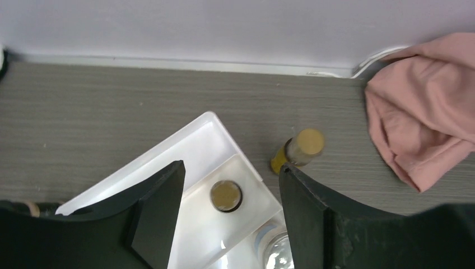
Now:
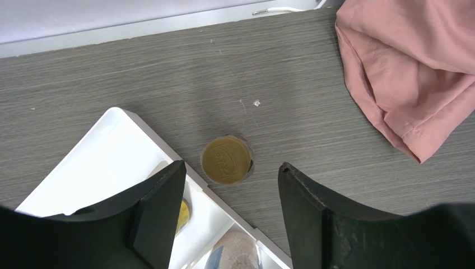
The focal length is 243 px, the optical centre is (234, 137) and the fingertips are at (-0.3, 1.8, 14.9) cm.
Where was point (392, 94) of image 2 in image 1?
[401, 143]
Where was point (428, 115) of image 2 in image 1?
[427, 159]
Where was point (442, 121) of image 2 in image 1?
[437, 164]
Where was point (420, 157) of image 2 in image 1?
[420, 188]
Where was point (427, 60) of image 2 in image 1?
[426, 122]
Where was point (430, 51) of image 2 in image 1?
[429, 116]
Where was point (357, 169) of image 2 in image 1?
[372, 193]
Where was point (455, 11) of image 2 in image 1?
[446, 95]
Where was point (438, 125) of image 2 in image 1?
[434, 166]
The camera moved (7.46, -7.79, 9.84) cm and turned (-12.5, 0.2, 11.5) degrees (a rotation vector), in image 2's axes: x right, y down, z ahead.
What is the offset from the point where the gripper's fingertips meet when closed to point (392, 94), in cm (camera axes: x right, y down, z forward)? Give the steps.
In image 1: (401, 143)
Lens distortion: small
With the camera's turn undone = (401, 143) rotated by (12.5, -0.2, -11.5) degrees = (398, 55)
Parallax in y = 55 - 94 = -39 px
Pixels from centre = 55 - 137 = -82 px
Depth = (focal length · move down - pixels from centre · move ahead) / parallax = (243 · (-7.79) - (-82) · 9.84) / (-39) = (-1892.97 - (-806.88)) / (-39) = -1086.09 / (-39) = 27.8 cm
Right of the camera ≈ 18.3 cm
Down from the camera ≈ -5.0 cm
Offset = (right, down, depth) - fingertips = (18.3, -5.0, 27.8) - (-0.3, 1.8, 14.9) = (18.6, -6.8, 12.9) cm
Between the fingers? no
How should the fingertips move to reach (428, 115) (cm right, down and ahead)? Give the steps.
In image 1: (427, 159)
Lens distortion: small
With the camera's turn undone = (427, 159) rotated by (12.5, -0.2, -11.5) degrees = (425, 66)
Parallax in y = 66 - 115 = -49 px
Pixels from centre = 66 - 137 = -71 px
Depth = (focal length · move down - pixels from centre · move ahead) / parallax = (243 · (-7.79) - (-71) · 9.84) / (-49) = (-1892.97 - (-698.64)) / (-49) = -1194.33 / (-49) = 24.4 cm
Right of the camera ≈ 19.8 cm
Down from the camera ≈ -2.2 cm
Offset = (right, down, depth) - fingertips = (19.8, -2.2, 24.4) - (-0.3, 1.8, 14.9) = (20.1, -4.0, 9.5) cm
Between the fingers? no
